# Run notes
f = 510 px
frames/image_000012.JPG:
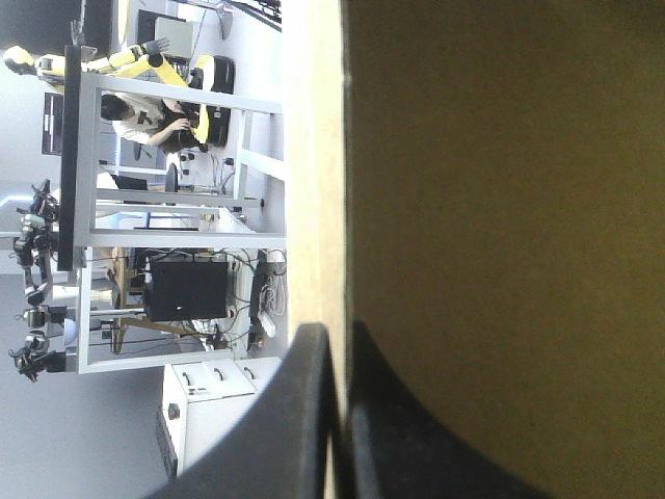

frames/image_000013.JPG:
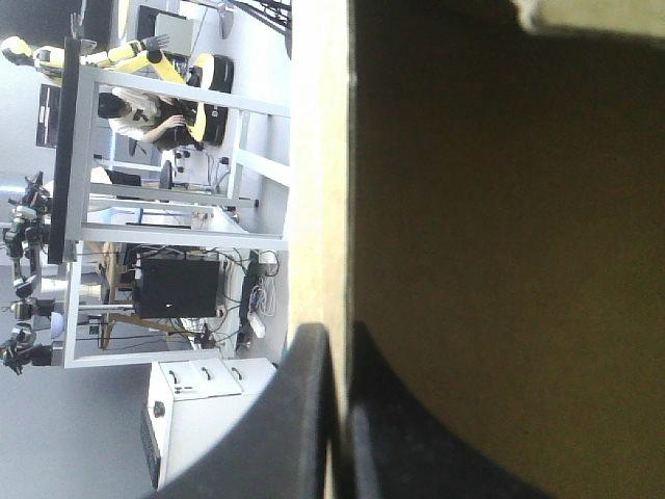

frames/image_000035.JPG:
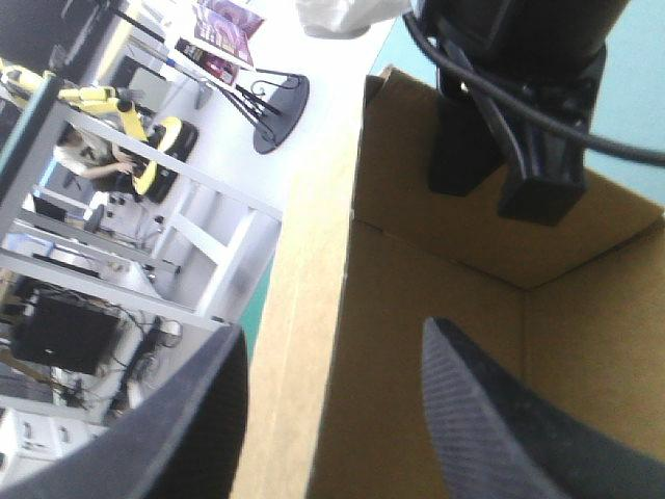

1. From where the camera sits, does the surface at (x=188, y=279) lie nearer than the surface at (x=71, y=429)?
nope
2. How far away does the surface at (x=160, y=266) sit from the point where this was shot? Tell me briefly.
From the viewpoint of this photo, the surface at (x=160, y=266) is 3.36 metres away.
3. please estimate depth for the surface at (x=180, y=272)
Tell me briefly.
Measured from the camera, the surface at (x=180, y=272) is 3.27 metres away.
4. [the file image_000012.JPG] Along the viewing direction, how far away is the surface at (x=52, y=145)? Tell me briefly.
The camera sees the surface at (x=52, y=145) at a depth of 4.51 metres.
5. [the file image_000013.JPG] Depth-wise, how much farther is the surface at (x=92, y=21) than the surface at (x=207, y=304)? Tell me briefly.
The difference in camera distance, the surface at (x=92, y=21) minus the surface at (x=207, y=304), is 1.18 metres.
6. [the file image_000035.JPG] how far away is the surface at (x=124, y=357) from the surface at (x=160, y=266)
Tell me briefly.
The surface at (x=160, y=266) and the surface at (x=124, y=357) sit about 0.61 metres from each other.
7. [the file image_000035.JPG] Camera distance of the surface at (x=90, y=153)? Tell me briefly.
The surface at (x=90, y=153) appears at a camera distance of 4.44 metres.
